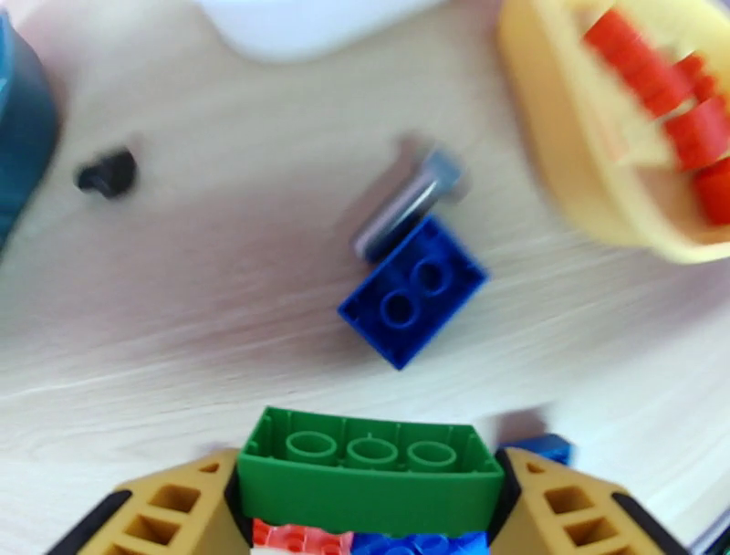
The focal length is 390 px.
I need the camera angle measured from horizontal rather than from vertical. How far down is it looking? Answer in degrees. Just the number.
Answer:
88
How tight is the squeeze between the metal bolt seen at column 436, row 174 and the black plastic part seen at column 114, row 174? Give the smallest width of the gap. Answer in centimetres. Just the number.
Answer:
11
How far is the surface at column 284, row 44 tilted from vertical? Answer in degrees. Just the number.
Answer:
6
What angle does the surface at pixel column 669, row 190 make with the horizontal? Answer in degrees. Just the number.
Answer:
0
